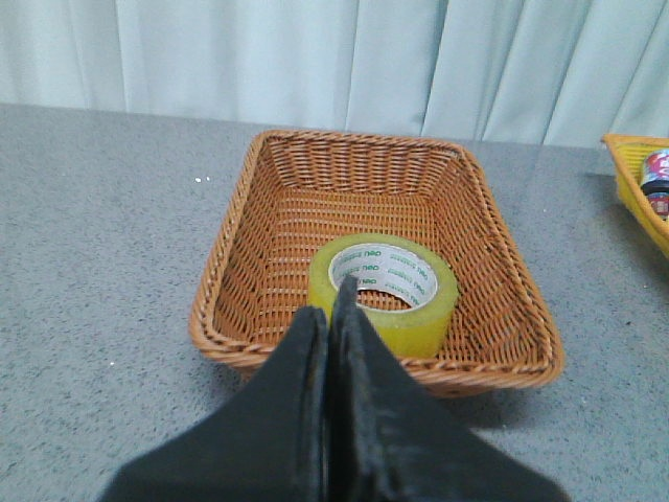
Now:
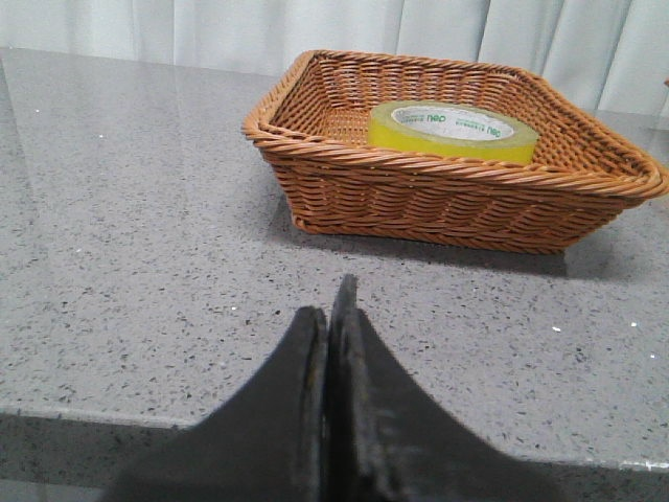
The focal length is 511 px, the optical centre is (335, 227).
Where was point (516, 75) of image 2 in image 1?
[457, 155]
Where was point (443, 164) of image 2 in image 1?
hidden
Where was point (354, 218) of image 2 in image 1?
hidden
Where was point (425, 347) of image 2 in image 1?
out of view
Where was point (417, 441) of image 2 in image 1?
on the gripper
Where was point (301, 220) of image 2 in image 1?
hidden
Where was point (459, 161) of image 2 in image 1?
hidden
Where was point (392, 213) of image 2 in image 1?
hidden
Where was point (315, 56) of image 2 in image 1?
[265, 140]
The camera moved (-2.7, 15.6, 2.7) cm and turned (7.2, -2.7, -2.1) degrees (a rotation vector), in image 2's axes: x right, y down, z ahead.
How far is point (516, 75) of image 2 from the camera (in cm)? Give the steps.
Match in image 1: (457, 155)
Lens distortion: small
Corrected for the turn = (457, 155) rotated by (-7.2, 2.7, 2.1) degrees = (483, 224)
Shift in y = 224 − 75 = 149 px
Pixels from centre = 224 − 227 = -3 px
Depth = (focal length × move down − pixels from centre × move ahead) ÷ shift = (511 × 15.6 − (-3) × 2.7) ÷ 149 = (7971.6 − (-8.1)) ÷ 149 = 7979.7 ÷ 149 = 53.6 cm
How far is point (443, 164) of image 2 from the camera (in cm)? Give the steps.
Match in image 1: hidden, so can't triangulate
Depth ≈ 26.4 cm
